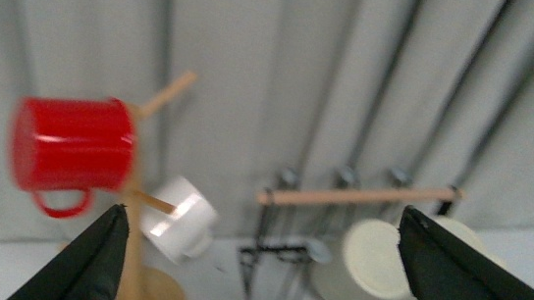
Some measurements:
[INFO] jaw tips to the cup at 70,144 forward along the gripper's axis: 139 mm
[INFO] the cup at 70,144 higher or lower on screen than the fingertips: higher
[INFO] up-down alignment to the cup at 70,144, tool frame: down: 69 mm
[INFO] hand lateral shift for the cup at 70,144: left: 107 mm
